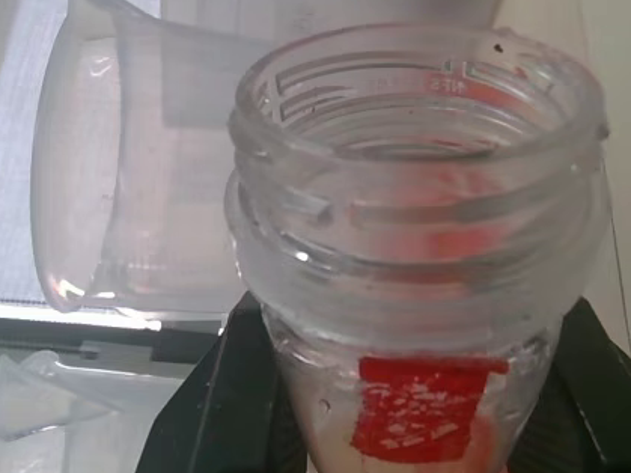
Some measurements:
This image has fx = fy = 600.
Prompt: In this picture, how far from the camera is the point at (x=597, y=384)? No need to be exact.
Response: 6 cm.

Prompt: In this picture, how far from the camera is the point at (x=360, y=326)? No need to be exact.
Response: 6 cm.

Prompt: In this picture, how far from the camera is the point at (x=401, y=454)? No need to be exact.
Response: 6 cm.

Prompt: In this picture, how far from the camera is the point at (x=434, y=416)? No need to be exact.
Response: 6 cm.

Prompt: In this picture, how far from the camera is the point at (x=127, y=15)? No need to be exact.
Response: 36 cm.

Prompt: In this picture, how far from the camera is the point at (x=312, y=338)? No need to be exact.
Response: 6 cm.

